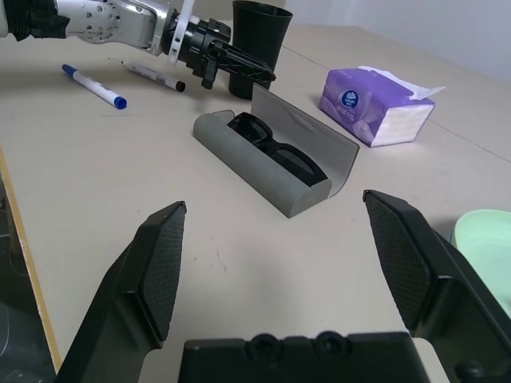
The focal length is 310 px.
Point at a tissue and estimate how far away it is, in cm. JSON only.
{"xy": [384, 109], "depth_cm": 38.8}
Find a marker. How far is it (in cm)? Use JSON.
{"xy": [162, 79], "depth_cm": 44.8}
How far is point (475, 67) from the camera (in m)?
0.925
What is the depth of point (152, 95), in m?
0.423
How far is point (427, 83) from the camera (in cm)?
72.2
